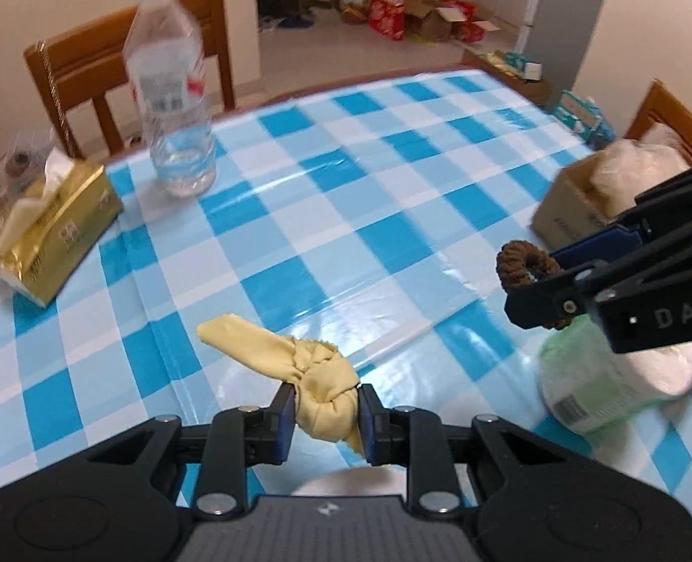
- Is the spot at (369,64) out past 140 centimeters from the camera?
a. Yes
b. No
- a. Yes
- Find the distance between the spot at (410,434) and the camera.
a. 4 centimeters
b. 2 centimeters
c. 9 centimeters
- c. 9 centimeters
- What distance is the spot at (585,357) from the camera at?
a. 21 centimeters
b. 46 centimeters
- a. 21 centimeters
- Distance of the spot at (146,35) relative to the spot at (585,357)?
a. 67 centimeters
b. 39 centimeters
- b. 39 centimeters
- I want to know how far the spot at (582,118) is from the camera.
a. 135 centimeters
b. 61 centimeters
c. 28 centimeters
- a. 135 centimeters
